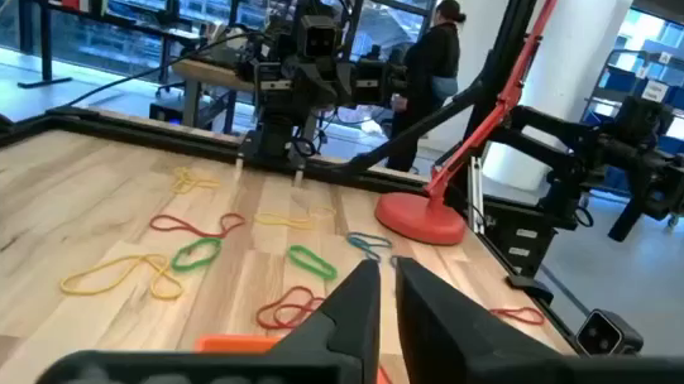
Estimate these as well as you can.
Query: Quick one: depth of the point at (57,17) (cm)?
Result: 447.9 cm
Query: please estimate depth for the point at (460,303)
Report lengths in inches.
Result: 3.0 in
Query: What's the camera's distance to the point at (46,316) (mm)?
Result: 313 mm
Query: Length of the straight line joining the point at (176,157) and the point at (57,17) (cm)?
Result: 500.7 cm
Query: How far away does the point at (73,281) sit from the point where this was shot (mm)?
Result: 357 mm
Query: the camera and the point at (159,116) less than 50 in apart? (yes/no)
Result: no
